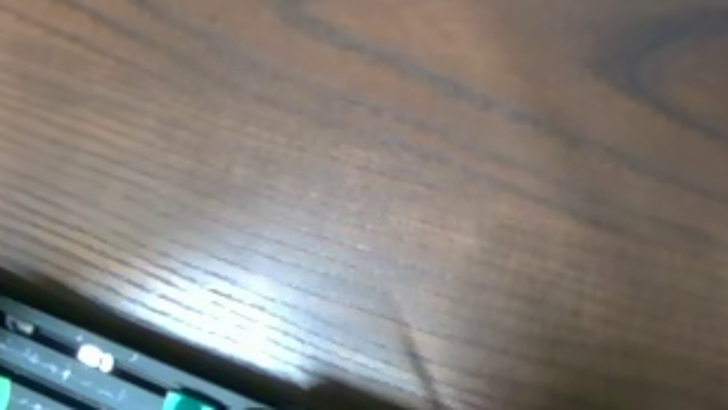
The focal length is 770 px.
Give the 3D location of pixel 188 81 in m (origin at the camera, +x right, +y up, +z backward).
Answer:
(-0.078, 0.054, -0.334)

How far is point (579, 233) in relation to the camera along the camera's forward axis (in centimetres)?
31.4

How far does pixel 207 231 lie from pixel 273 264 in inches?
1.29

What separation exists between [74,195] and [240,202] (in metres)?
0.08

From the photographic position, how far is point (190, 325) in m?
0.33

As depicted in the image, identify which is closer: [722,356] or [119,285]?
[722,356]

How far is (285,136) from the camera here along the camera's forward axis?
0.33 meters

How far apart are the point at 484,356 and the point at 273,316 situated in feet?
0.29

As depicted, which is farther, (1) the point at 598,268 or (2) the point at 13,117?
(2) the point at 13,117

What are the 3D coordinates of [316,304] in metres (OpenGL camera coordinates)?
(-0.021, -0.042, -0.325)

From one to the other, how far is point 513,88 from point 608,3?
5.0 cm

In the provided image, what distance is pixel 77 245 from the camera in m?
0.34

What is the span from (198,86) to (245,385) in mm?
131

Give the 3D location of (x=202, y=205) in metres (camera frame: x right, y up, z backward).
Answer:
(-0.071, 0.000, -0.331)

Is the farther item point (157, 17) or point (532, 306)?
point (157, 17)

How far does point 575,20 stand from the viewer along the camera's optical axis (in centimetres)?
31.6

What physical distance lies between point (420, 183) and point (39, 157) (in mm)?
174

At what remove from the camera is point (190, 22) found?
0.33m

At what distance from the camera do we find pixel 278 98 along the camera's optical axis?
0.33 m

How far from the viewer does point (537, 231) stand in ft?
1.03

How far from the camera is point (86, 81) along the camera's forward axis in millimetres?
339
